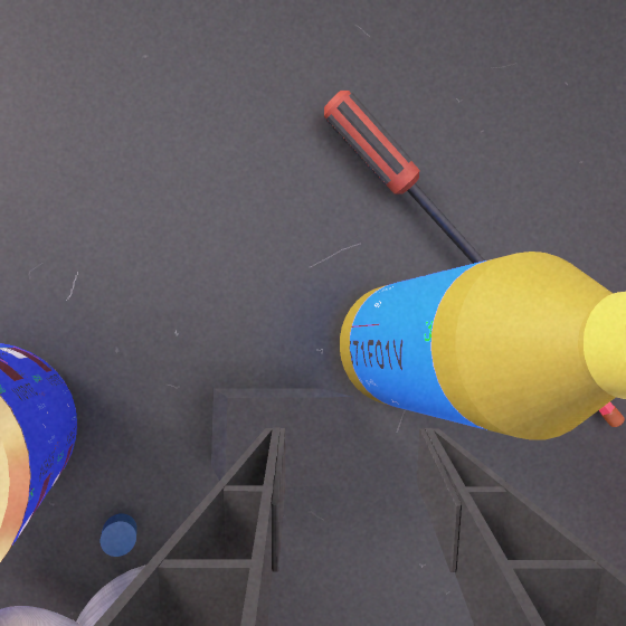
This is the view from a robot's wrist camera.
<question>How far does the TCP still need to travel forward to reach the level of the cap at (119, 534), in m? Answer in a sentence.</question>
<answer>The remaining forward travel before the fingers are even with the cap at (119, 534) is 0.10 m.</answer>
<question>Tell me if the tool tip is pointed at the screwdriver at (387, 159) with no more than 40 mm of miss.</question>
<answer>no</answer>
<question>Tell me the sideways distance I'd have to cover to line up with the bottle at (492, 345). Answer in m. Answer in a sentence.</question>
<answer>Relative to the jaws, the side-to-side position of the bottle at (492, 345) is 0.05 m to the right.</answer>
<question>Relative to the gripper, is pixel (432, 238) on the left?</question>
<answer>no</answer>
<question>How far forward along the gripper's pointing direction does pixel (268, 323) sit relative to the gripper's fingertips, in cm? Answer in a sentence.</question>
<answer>Looking down the gripper's axis, the fingertips are behind pixel (268, 323) by 16 cm.</answer>
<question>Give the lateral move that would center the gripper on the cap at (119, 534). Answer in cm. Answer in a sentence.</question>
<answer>Measured left/right from the fingertips, the cap at (119, 534) sits 9 cm to the left.</answer>
